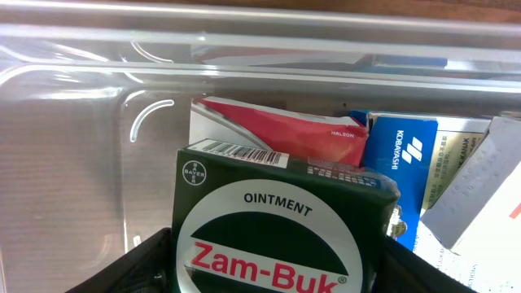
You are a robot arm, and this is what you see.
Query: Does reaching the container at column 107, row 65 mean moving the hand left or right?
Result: left
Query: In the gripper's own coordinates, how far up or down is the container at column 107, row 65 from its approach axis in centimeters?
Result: up 5.1
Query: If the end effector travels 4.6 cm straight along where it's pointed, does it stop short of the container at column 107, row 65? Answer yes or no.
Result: Yes
